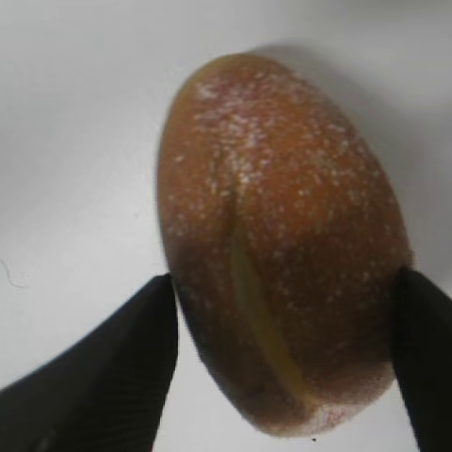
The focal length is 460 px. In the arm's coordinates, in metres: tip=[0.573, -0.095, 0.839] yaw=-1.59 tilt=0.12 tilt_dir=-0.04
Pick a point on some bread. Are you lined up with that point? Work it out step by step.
Bread: at (282, 234)
Going straight down, the gripper lands at: (282, 306)
Error right in the picture ≈ 0.000 m
Error up in the picture ≈ 0.024 m
Picture right, in the arm's axes = (cos(yaw), sin(yaw)) = (cos(-1.59), sin(-1.59)) = (-0.019, -1.000)
Picture up, in the arm's axes = (-sin(yaw), cos(yaw)) = (1.000, -0.019)
Move = error right · picture right + error up · picture up = 0.000 · (-0.019, -1.000) + 0.024 · (1.000, -0.019) = (0.024, 0.000) m
Goal = tip + move = (0.573, -0.095) + (0.024, 0.000) = (0.597, -0.095) m
Length of the move = √(0.024² + 0.000²) = 0.024 m
Lined up (within 0.02 m)? 0.024 ≥ 0.02, so no
